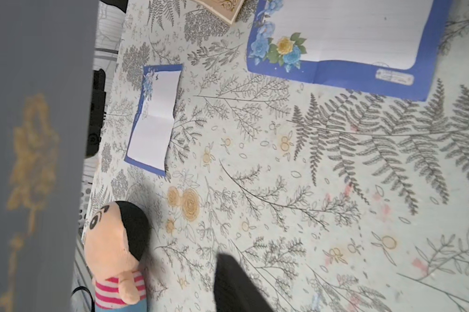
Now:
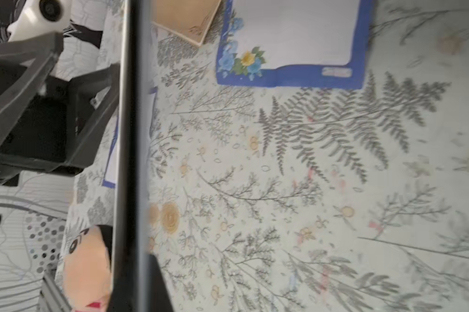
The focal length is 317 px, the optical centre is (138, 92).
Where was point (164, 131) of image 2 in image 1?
[188, 113]
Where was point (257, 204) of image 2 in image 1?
[283, 211]
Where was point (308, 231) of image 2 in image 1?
[339, 253]
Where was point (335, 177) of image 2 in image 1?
[377, 201]
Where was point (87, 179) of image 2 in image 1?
[111, 150]
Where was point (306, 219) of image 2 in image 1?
[337, 239]
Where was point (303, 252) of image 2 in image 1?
[330, 274]
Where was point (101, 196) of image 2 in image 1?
[124, 169]
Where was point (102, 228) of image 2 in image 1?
[121, 206]
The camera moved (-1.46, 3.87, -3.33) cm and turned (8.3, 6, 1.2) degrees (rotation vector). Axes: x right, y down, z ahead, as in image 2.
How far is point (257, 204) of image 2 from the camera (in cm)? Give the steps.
Match in image 1: (283, 211)
Lens distortion: small, but non-square pixels can throw off triangulation
Depth by eye ≈ 33.5 cm
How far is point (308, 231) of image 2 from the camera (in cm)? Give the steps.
Match in image 1: (339, 253)
Lens distortion: small, but non-square pixels can throw off triangulation
Depth by eye ≈ 28.6 cm
